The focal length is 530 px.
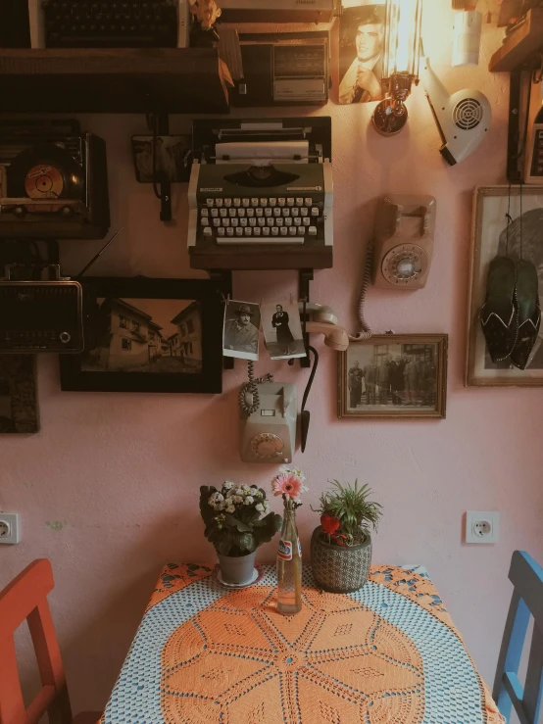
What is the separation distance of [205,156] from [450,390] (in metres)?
0.91

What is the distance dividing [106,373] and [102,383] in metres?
0.03

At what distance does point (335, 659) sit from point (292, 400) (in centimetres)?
62

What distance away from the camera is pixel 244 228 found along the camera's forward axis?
48.1 inches

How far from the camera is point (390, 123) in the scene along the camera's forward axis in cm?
138

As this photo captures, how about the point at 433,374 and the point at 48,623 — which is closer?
the point at 48,623

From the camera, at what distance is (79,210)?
125 centimetres

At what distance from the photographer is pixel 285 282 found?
1.46 metres

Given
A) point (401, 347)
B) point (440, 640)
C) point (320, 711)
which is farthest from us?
point (401, 347)

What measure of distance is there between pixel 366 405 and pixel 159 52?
3.25 ft

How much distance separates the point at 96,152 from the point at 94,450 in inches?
32.3

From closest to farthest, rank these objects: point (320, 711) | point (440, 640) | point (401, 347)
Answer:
point (320, 711) < point (440, 640) < point (401, 347)

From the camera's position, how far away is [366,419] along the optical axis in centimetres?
152

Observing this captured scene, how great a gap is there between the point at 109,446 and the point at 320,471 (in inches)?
24.3

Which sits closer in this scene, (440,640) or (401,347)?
(440,640)

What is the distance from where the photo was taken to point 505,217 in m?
1.41

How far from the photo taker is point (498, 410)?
1509 mm

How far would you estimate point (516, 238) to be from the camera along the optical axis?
1.42 metres

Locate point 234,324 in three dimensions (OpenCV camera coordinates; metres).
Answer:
(-0.10, -0.10, 1.40)

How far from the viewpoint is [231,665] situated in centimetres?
113

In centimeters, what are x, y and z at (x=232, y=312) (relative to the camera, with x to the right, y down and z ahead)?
(-10, -13, 140)

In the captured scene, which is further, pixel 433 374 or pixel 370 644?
pixel 433 374

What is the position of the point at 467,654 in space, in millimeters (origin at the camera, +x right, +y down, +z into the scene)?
(429, 643, 1171)
